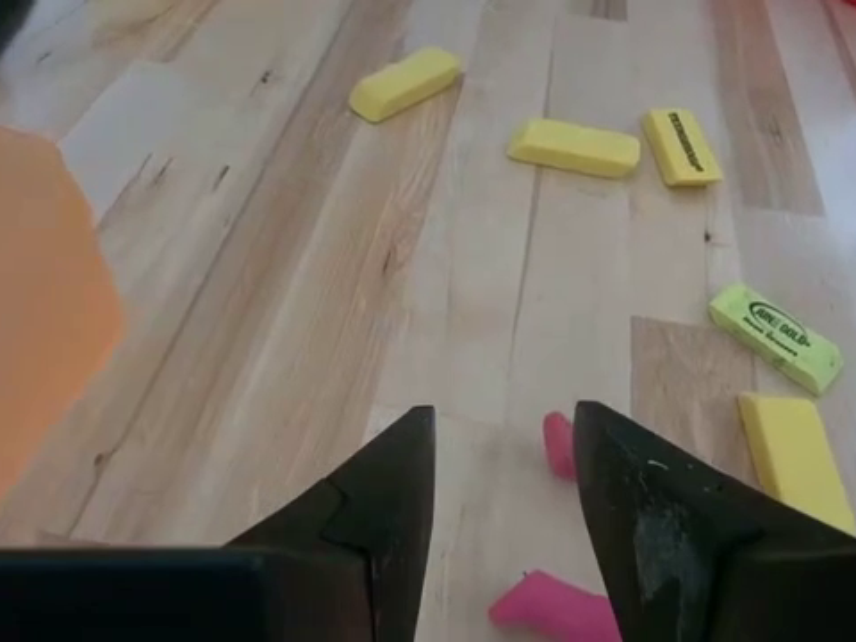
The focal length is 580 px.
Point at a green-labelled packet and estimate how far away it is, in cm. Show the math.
Position in the image: (774, 336)
Edge pixels: (719, 293), (835, 378)
Apparent span = √((835 − 719)² + (378 − 293)²) = 144 px
Real span ≈ 5.0 cm
Distance from the camera = focal length × real span / apparent span = 580 × 5.0 / 144 = 20.1 cm
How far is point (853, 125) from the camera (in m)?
0.303
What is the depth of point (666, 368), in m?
0.210
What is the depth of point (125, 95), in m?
0.286
